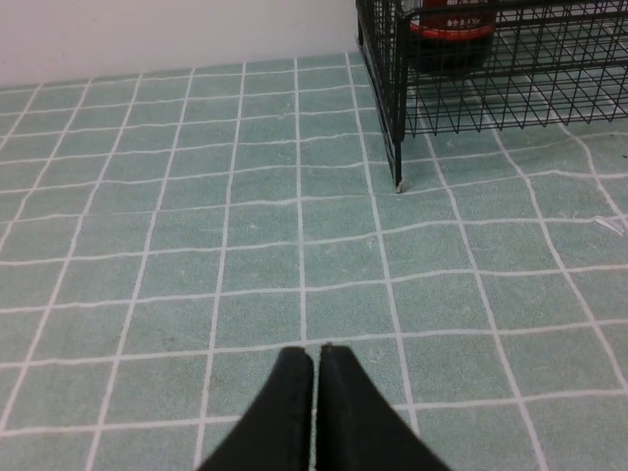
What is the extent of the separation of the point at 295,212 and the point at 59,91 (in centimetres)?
29.1

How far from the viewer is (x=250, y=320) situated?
0.310 m

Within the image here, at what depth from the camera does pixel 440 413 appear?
26.3 cm

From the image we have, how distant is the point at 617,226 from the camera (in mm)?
348

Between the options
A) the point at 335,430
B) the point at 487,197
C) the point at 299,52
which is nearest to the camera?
the point at 335,430

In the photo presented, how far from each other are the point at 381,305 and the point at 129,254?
0.513ft

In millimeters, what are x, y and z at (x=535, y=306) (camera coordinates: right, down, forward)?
(113, 36, 306)

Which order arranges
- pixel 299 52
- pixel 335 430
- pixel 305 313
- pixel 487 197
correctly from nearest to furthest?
1. pixel 335 430
2. pixel 305 313
3. pixel 487 197
4. pixel 299 52

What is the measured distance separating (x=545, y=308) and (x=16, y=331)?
0.278m

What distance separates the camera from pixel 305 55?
55.2 cm

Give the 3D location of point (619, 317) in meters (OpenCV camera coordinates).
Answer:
(0.152, 0.041, 0.297)

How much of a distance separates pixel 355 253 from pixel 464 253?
62 millimetres

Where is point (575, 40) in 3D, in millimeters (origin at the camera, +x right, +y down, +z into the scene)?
(233, -174, 537)

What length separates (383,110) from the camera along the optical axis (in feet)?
1.369

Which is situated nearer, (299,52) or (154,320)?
(154,320)

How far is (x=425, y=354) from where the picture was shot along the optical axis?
0.287 metres

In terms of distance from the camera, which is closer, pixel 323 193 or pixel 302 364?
pixel 302 364

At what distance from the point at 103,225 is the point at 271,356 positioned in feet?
0.522

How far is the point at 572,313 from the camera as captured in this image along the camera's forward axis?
301 mm

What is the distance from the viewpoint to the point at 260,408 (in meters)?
0.089

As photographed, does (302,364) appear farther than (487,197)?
No

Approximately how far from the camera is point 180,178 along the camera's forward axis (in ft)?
1.366

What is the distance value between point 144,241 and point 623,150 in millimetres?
321
